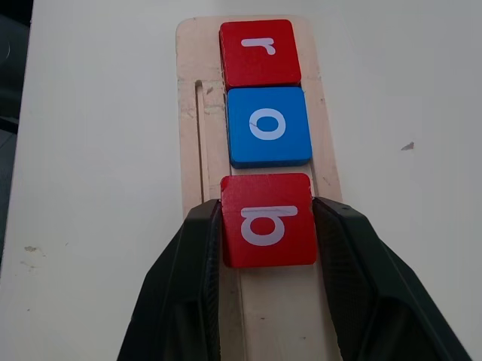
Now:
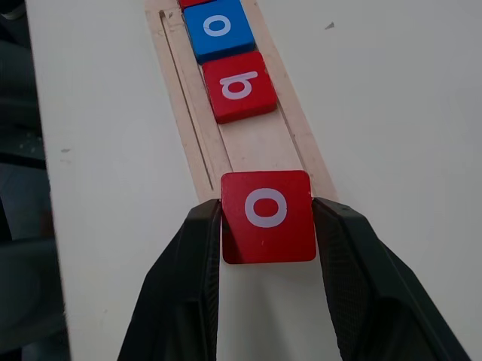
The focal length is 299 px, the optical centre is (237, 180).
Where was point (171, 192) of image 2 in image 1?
hidden
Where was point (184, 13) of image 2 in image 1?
[227, 94]
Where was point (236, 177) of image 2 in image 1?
moved
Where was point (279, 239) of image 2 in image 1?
moved
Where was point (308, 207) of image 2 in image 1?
on the gripper
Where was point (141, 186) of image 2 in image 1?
[122, 291]
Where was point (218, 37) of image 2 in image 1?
[265, 137]
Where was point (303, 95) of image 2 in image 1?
hidden
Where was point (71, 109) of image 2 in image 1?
[62, 163]
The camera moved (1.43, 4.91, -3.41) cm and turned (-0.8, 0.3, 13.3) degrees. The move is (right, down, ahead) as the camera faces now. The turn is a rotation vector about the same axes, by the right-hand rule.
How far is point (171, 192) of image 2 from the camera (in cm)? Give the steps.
Same point in image 1: hidden, so can't triangulate
Depth by eye: about 15.2 cm
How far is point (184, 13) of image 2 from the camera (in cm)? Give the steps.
Same point in image 1: (227, 94)
Lens distortion: small
With the camera's turn undone = (227, 94) rotated by (0.8, -0.3, -13.3) degrees = (205, 94)
Shift in y = 94 - 13 = 81 px
Pixels from centre = 94 - 180 = -86 px
Depth = (focal length * move down - pixels from centre * move ahead) / shift = (299 * 4.91 - (-86) * (-3.41)) / 81 = (1468.09 - 293.26) / 81 = 1174.83 / 81 = 14.5 cm
